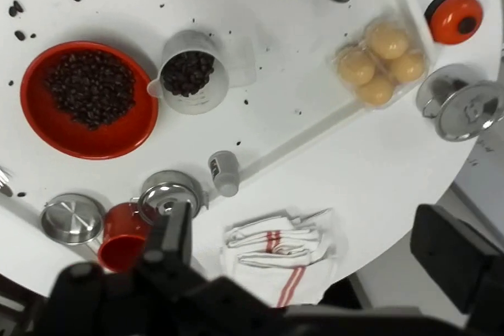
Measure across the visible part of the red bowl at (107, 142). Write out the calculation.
Real size ~ 15.9 cm
Edge pixels: (27, 70), (151, 132)
Size in pixels = sqrt((151 - 27)**2 + (132 - 70)**2) = 139 px
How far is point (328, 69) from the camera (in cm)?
57.3
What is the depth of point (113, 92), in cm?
52.9
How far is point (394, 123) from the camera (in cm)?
66.3
